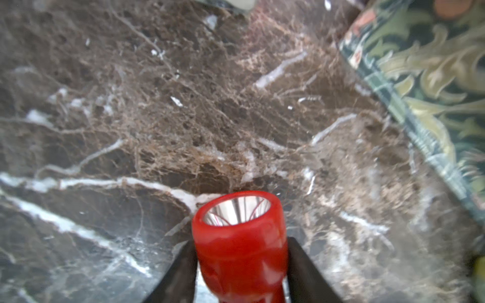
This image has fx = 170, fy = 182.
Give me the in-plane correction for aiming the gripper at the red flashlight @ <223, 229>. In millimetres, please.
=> left by 7 millimetres; up by 31 millimetres
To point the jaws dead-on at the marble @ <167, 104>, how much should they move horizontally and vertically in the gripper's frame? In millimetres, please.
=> left by 43 millimetres; up by 66 millimetres
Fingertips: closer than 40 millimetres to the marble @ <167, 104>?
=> no
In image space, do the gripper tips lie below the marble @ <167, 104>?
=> yes
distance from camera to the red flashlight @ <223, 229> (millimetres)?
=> 68 millimetres
